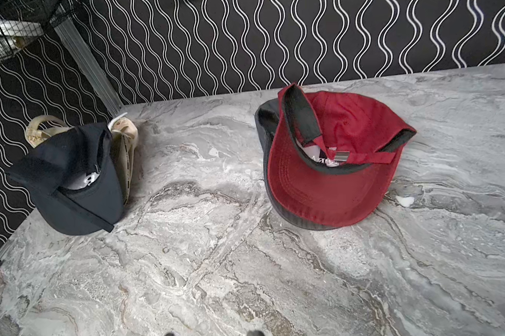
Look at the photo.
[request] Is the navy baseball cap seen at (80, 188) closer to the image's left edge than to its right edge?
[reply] Yes.
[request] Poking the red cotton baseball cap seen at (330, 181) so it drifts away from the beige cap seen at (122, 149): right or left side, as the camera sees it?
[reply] Left.
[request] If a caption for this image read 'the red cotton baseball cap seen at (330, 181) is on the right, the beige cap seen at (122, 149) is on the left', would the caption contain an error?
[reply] No.
